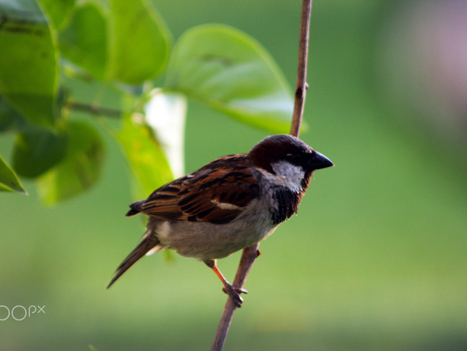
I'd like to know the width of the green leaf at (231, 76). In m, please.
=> 0.044 metres
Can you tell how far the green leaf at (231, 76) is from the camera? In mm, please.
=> 403 millimetres
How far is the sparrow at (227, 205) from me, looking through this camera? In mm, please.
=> 406 millimetres
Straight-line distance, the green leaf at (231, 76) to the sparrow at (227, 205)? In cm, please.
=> 7.2 centimetres
